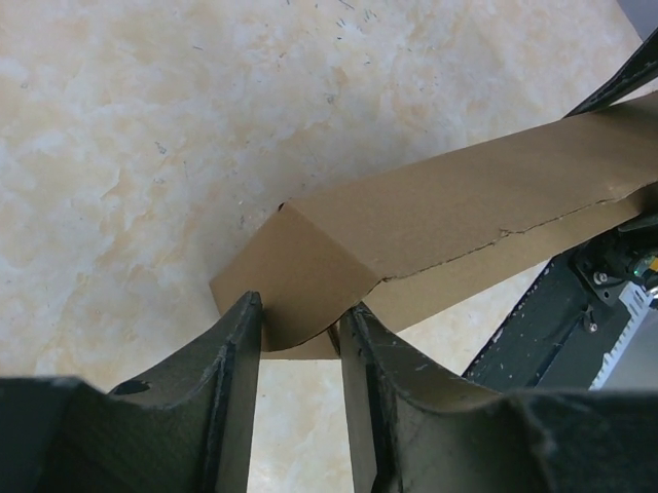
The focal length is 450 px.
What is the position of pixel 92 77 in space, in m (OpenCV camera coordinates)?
(-0.173, -0.123, 0.311)

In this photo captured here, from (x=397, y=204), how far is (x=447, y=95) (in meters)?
0.32

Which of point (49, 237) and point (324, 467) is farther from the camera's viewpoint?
point (324, 467)

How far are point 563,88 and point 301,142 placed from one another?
0.34 m

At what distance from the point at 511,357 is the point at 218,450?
41.7 cm

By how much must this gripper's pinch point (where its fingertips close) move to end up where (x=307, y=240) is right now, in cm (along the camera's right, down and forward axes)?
(0.2, -2.1, 0.9)

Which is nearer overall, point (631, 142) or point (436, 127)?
point (631, 142)

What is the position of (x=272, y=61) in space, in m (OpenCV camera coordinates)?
(-0.048, -0.158, 0.375)

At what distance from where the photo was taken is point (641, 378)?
19.72 inches

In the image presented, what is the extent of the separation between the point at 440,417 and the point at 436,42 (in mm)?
478

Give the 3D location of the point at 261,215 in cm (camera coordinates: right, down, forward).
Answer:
(-5.4, -2.5, 35.0)

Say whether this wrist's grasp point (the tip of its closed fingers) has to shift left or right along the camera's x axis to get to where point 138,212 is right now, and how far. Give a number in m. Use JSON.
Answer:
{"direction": "left", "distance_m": 0.128}

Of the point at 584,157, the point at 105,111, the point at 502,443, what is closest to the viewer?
the point at 502,443

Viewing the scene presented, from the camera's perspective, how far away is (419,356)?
0.307 ft

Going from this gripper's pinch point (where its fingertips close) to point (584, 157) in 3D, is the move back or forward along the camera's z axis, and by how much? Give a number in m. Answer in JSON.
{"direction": "forward", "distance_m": 0.066}

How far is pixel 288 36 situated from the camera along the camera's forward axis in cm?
38.5

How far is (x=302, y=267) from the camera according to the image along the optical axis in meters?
0.16

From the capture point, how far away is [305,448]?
0.34 meters

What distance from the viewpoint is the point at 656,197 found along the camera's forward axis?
24.9 centimetres

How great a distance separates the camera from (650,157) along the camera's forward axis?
21.9 cm

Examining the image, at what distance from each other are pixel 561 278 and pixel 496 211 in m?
0.35

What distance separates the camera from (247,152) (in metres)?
0.35

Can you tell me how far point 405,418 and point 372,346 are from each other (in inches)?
1.58

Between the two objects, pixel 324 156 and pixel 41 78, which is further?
pixel 324 156

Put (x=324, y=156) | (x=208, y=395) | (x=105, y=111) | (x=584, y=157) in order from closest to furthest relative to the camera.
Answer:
(x=208, y=395) < (x=584, y=157) < (x=105, y=111) < (x=324, y=156)

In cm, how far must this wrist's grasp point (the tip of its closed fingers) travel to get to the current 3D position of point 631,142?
19.3

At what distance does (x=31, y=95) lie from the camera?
0.29 m
